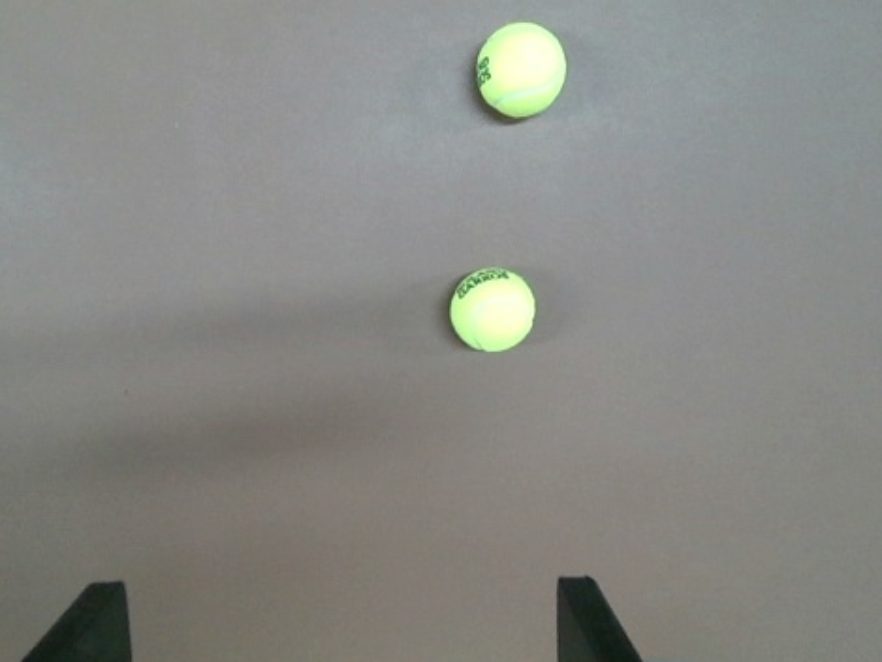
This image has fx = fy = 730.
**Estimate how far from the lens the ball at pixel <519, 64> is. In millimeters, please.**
It's roughly 535mm from the lens.

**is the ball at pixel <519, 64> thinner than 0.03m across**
no

